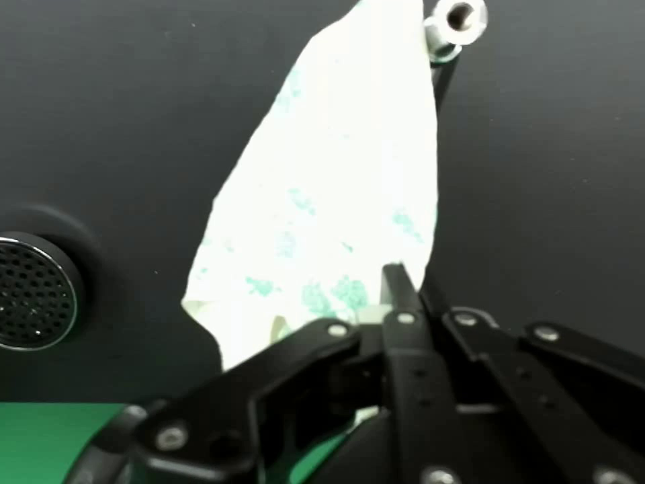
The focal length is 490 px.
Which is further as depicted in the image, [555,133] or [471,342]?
[555,133]

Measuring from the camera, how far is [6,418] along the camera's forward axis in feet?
2.238

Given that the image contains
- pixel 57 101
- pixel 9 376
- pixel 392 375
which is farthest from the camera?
pixel 9 376

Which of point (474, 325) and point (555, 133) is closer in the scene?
point (474, 325)

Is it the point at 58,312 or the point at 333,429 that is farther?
the point at 58,312

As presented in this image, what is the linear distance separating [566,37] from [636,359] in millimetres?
286

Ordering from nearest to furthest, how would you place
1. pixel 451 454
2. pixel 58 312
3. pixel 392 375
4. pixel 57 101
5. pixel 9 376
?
1. pixel 451 454
2. pixel 392 375
3. pixel 57 101
4. pixel 58 312
5. pixel 9 376

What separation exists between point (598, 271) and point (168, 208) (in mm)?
340

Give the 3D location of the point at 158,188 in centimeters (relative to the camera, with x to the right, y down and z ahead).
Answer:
(-11.9, -3.9, 35.8)

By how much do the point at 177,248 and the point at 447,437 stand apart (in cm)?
32.6

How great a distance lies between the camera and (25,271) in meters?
0.342

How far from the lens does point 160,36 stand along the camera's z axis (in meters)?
0.320

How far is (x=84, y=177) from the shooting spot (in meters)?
0.353

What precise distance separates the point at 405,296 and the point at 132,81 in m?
0.269

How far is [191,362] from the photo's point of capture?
41.4 cm

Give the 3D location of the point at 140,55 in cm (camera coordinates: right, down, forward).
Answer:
(-12.0, -12.2, 32.4)

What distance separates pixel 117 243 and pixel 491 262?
0.289m

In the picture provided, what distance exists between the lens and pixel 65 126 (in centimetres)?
33.9

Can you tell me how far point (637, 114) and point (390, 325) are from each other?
324 mm

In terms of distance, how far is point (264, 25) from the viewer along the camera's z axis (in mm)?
320

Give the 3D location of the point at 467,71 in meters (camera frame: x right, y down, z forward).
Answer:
(0.098, -0.115, 0.335)

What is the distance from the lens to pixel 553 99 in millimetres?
344

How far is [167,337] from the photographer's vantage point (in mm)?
403
